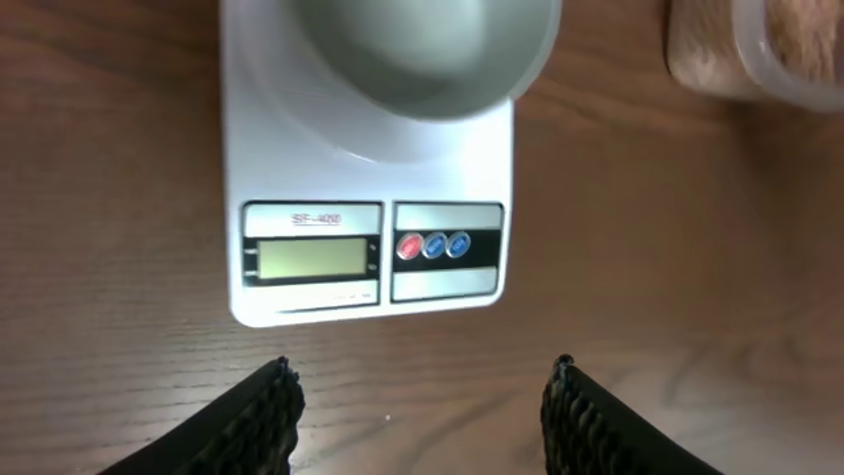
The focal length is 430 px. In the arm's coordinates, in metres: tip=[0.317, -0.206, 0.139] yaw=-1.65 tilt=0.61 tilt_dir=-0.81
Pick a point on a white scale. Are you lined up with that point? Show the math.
White scale: at (371, 190)
Where the gripper would land if it went straight down: (313, 301)
Gap right in the image ~ 0.027 m
Gap up in the image ~ 0.056 m
Image right, in the arm's axes = (cos(yaw), sin(yaw)) = (cos(-1.65), sin(-1.65)) = (-0.079, -0.997)
Image up, in the arm's axes = (-sin(yaw), cos(yaw)) = (0.997, -0.079)
Move = gap right * image right + gap up * image up = 0.027 * (-0.079, -0.997) + 0.056 * (0.997, -0.079) = (0.054, -0.031) m
Target = tip + move = (0.317, -0.206) + (0.054, -0.031) = (0.371, -0.237) m
Distance to move = sqrt(0.054**2 + (-0.031)**2) = 0.062 m
Lined up (within 0.02 m)? 0.062 >= 0.02, so no
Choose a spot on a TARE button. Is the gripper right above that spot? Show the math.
TARE button: at (458, 242)
Where the gripper would land if it went straight down: (313, 301)
Gap right in the image ~ 0.079 m
Gap up in the image ~ 0.029 m
Image right, in the arm's axes = (cos(yaw), sin(yaw)) = (cos(-1.65), sin(-1.65)) = (-0.079, -0.997)
Image up, in the arm's axes = (-sin(yaw), cos(yaw)) = (0.997, -0.079)
Move = gap right * image right + gap up * image up = 0.079 * (-0.079, -0.997) + 0.029 * (0.997, -0.079) = (0.023, -0.081) m
Target = tip + move = (0.317, -0.206) + (0.023, -0.081) = (0.340, -0.287) m
Distance to move = sqrt(0.023**2 + (-0.081)**2) = 0.084 m
Lined up (within 0.02 m)? 0.084 >= 0.02, so no
